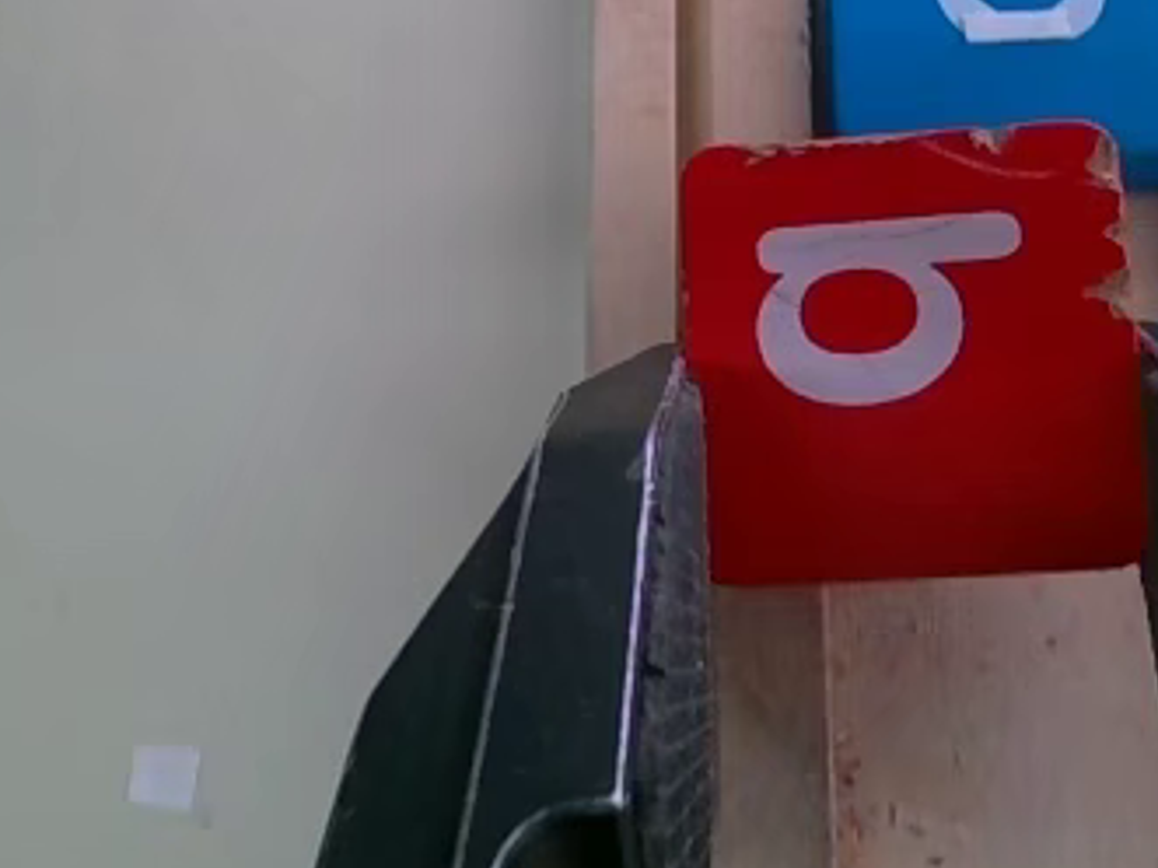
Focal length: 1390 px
**Question:** width of the red block seen at (x=911, y=341)? A rough figure will do.
**Answer:** Roughly 3 cm

**Question:** distance from camera to the red block seen at (x=911, y=341)? A rough figure will do.
**Answer:** Roughly 9 cm

